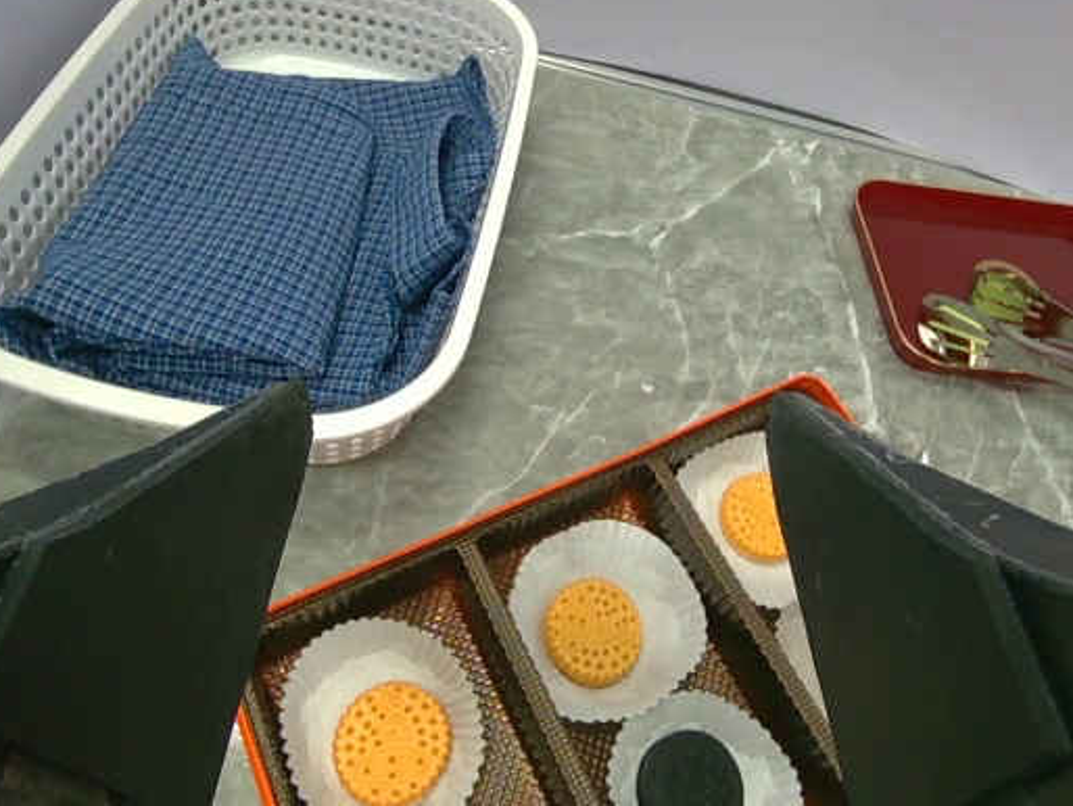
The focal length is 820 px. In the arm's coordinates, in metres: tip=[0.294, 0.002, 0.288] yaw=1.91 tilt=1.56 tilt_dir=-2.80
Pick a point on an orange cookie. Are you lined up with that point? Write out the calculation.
Orange cookie: at (393, 738)
Going straight down, the gripper lands at: (427, 720)
Offset right in the picture ≈ -0.013 m
Offset up in the picture ≈ -0.008 m
Picture right, in the arm's axes = (cos(yaw), sin(yaw)) = (cos(1.91), sin(1.91)) = (-0.333, 0.943)
Picture up, in the arm's axes = (-sin(yaw), cos(yaw)) = (-0.943, -0.333)
Move = offset right · picture right + offset up · picture up = -0.013 · (-0.333, 0.943) + (-0.008) · (-0.943, -0.333) = (0.012, -0.010) m
New position = tip + move = (0.294, 0.002) + (0.012, -0.010) = (0.306, -0.008) m
Distance to move = √(0.012² + (-0.010)²) = 0.016 m
Lined up (within 0.02 m)? 0.016 < 0.02, so yes
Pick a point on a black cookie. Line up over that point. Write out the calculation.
Black cookie: at (689, 769)
Going straight down, the gripper lands at: (427, 720)
Offset right in the picture ≈ 0.116 m
Offset up in the picture ≈ -0.013 m
Picture right, in the arm's axes = (cos(yaw), sin(yaw)) = (cos(1.91), sin(1.91)) = (-0.333, 0.943)
Picture up, in the arm's axes = (-sin(yaw), cos(yaw)) = (-0.943, -0.333)
Move = offset right · picture right + offset up · picture up = 0.116 · (-0.333, 0.943) + (-0.013) · (-0.943, -0.333) = (-0.026, 0.114) m
New position = tip + move = (0.294, 0.002) + (-0.026, 0.114) = (0.268, 0.116) m
Distance to move = √((-0.026)² + 0.114²) = 0.117 m
Lined up already (within 0.02 m)? 0.117 ≥ 0.02, so no
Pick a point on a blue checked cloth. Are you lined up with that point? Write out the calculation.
Blue checked cloth: at (272, 230)
Going straight down, the gripper lands at: (427, 720)
Offset right in the picture ≈ -0.115 m
Offset up in the picture ≈ 0.227 m
Picture right, in the arm's axes = (cos(yaw), sin(yaw)) = (cos(1.91), sin(1.91)) = (-0.333, 0.943)
Picture up, in the arm's axes = (-sin(yaw), cos(yaw)) = (-0.943, -0.333)
Move = offset right · picture right + offset up · picture up = -0.115 · (-0.333, 0.943) + 0.227 · (-0.943, -0.333) = (-0.176, -0.184) m
New position = tip + move = (0.294, 0.002) + (-0.176, -0.184) = (0.118, -0.182) m
Distance to move = √((-0.176)² + (-0.184)²) = 0.255 m
Lined up (within 0.02 m)? 0.255 ≥ 0.02, so no
